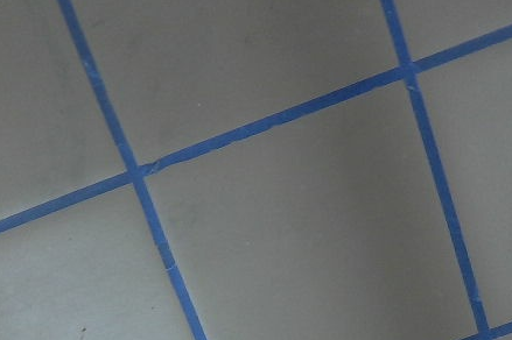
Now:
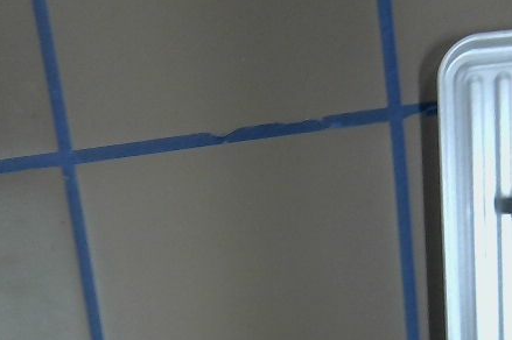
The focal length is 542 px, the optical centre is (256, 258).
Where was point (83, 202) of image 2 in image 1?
[425, 108]
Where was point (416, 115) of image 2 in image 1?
out of view
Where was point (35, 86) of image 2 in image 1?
[370, 12]
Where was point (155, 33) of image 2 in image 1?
out of view
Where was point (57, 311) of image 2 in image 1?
[413, 214]
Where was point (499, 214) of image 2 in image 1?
out of view
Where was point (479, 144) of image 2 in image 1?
out of view
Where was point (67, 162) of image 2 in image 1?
[406, 75]
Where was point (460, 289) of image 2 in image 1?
out of view
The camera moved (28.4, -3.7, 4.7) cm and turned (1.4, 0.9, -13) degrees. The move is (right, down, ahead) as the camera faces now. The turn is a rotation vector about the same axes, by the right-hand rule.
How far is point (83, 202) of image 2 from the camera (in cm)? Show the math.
Same point in image 1: (425, 108)
Lens distortion: small
Without the rotation = (425, 108) rotated by (-1.4, -0.9, 13) degrees = (442, 163)
Shift in x = 442 − 83 = 359 px
Pixels from centre = 442 − 256 = 186 px
Depth = (focal length × move right − pixels from centre × move ahead) / shift = (542 × 28.4 − 186 × 4.7) / 359 = (15392.8 − 874.2) / 359 = 14518.6 / 359 = 40.4 cm
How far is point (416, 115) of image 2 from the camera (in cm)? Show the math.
Same point in image 1: out of view, so can't triangulate
Depth ≈ 38.8 cm
